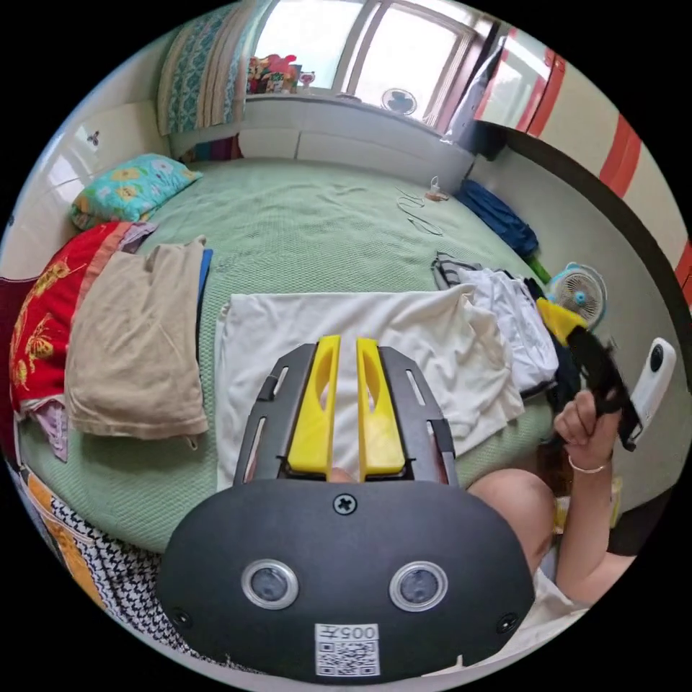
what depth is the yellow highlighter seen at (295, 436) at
no yellow highlighter in this image
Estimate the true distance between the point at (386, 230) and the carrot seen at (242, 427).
not in this picture
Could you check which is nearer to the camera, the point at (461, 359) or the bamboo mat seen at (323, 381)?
bamboo mat not visible
